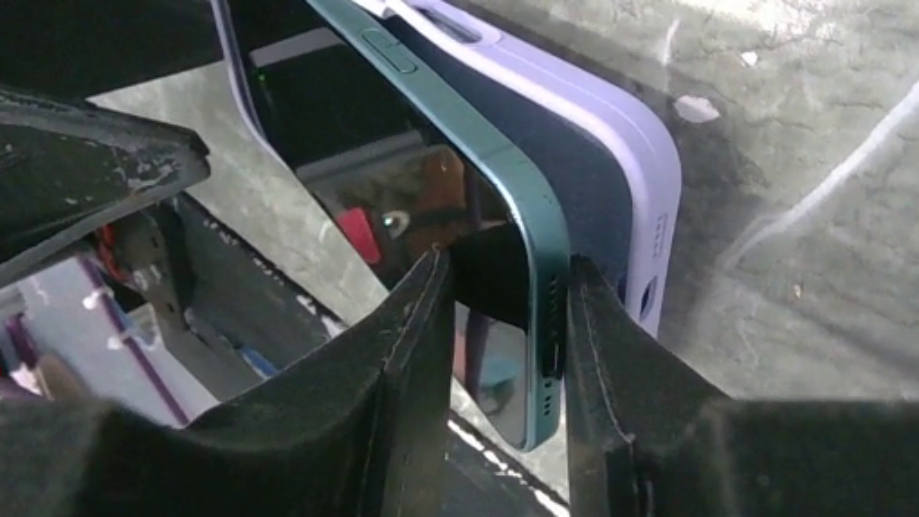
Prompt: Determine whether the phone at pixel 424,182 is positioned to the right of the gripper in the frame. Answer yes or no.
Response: no

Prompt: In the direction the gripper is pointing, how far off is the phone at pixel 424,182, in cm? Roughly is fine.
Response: 1 centimeter

